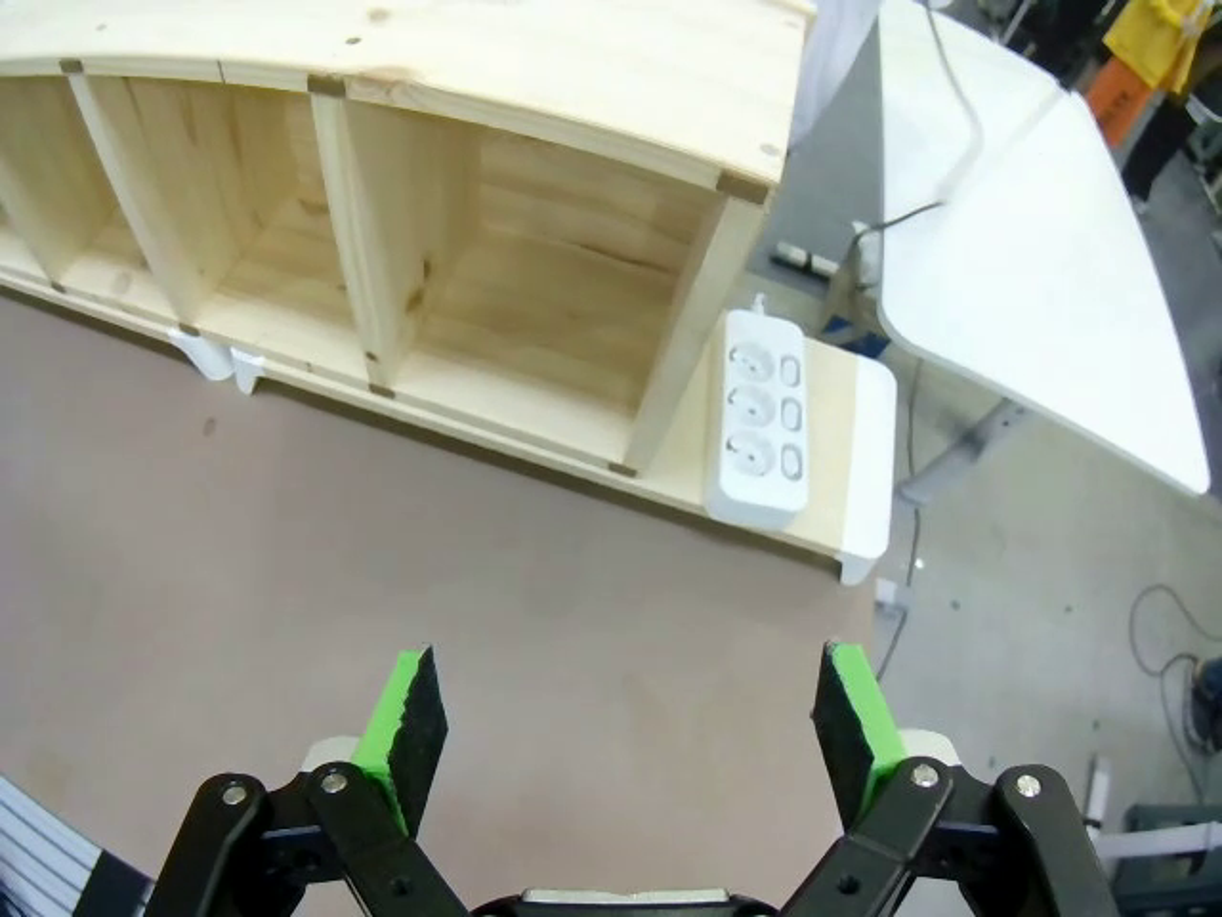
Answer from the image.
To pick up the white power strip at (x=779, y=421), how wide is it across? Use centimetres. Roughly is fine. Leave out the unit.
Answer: 7
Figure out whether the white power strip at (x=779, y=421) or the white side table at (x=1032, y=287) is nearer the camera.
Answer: white power strip
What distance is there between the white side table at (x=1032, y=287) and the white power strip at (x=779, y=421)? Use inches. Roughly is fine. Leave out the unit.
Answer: 24
